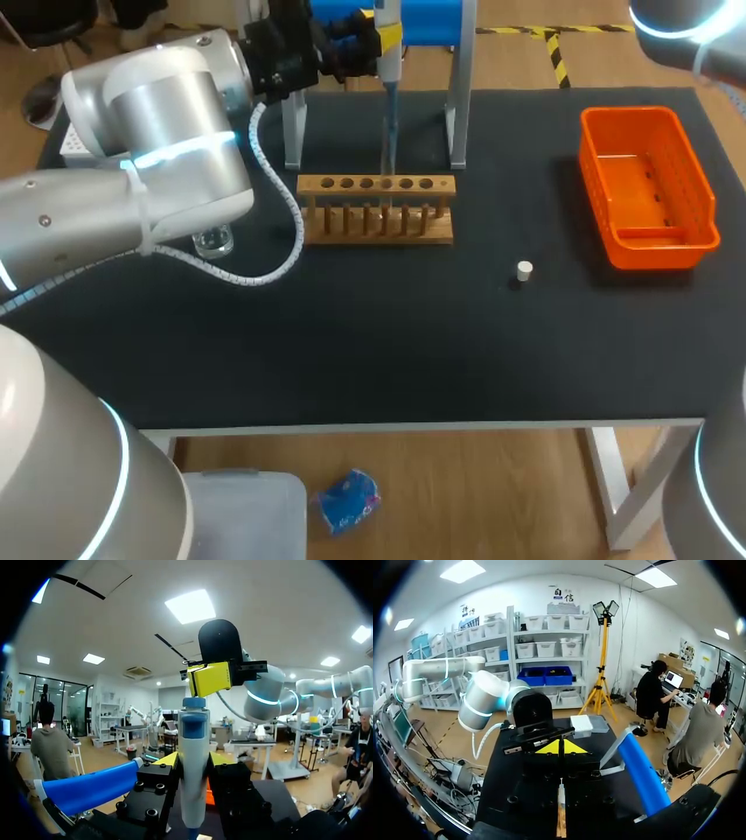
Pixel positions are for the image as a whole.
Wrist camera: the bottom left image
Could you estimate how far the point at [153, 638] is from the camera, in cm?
213.8 cm.
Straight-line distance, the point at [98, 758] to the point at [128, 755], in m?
~0.829 m
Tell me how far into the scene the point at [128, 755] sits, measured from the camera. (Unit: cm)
The camera is 250.3 cm from the point at [128, 755].
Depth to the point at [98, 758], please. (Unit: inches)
85.4 in or so.
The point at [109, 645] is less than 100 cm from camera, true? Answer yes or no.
No
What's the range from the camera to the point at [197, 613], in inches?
56.7 in or so.
